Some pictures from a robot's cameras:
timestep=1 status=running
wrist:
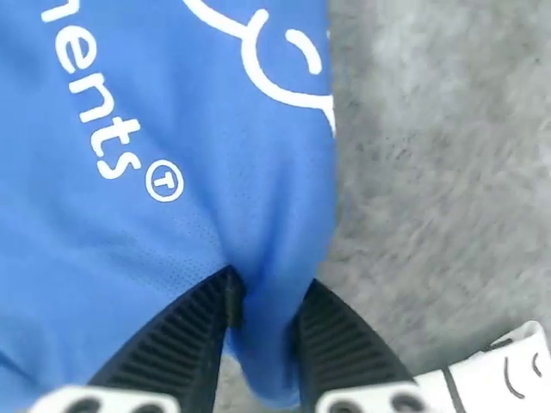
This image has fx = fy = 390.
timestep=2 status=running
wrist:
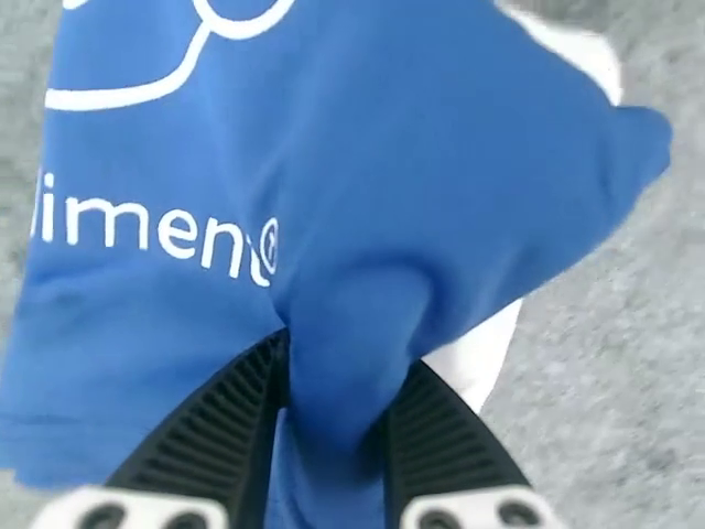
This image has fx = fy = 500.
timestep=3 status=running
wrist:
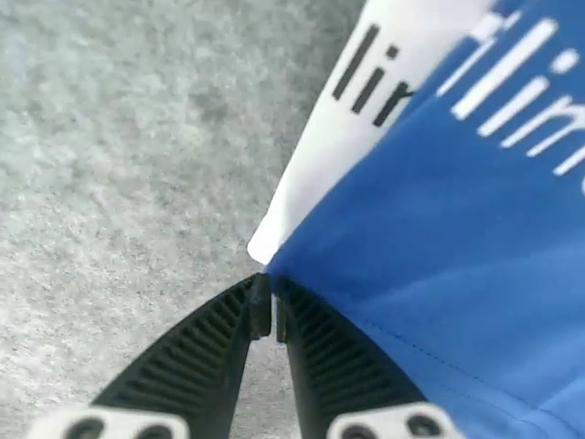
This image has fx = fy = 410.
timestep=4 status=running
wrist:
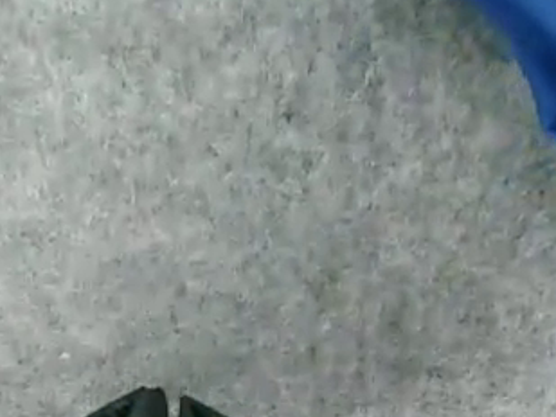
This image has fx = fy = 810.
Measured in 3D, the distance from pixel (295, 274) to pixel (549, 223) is 63 mm.
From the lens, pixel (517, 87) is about 190 mm away.
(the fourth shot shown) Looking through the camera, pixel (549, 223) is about 204 mm away.
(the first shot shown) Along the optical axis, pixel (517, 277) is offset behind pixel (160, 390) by 99 mm.
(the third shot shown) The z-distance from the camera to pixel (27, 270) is 175 mm.
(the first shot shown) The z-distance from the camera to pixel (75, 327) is 139 mm.
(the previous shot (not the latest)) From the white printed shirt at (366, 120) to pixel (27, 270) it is 158 mm.
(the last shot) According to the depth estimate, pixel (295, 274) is 207 mm from the camera.
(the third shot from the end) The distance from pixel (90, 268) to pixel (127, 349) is 25 mm.
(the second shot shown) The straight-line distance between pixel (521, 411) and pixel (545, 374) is 20 mm.
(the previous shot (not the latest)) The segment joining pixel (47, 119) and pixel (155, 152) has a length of 34 mm.
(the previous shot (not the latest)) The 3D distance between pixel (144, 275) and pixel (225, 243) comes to 41 mm.
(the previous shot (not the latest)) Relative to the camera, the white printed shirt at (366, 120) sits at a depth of 99 mm.
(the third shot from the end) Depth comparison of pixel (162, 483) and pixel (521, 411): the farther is pixel (521, 411).
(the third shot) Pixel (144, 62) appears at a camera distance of 113 mm.
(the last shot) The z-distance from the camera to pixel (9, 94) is 188 mm.
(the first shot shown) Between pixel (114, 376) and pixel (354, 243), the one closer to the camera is pixel (114, 376).
